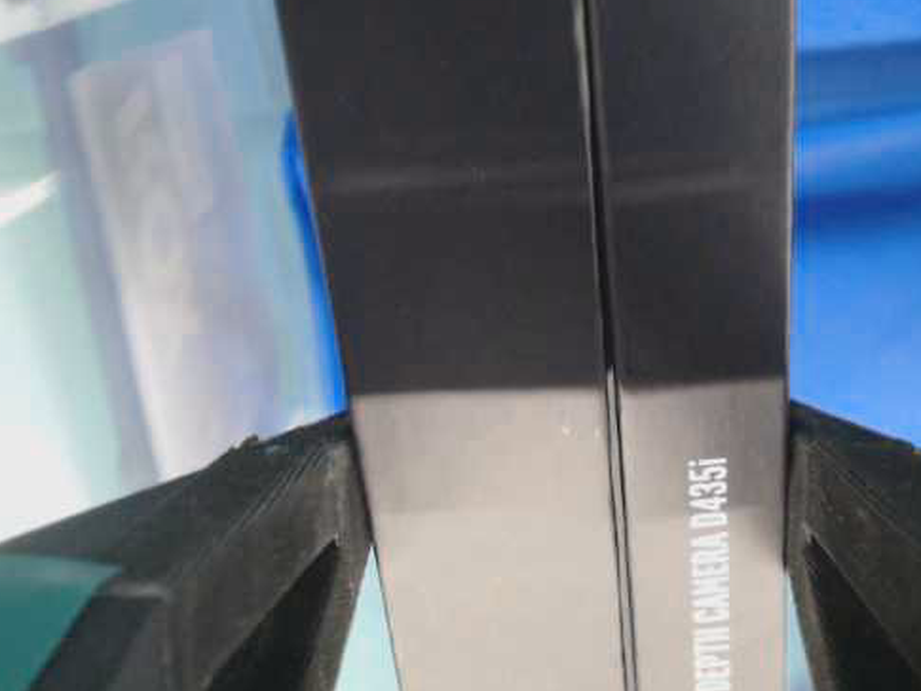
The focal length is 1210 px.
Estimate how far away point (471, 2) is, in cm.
12.2
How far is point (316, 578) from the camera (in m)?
0.142
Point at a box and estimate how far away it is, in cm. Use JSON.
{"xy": [688, 16], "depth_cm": 12.3}
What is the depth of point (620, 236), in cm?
13.4
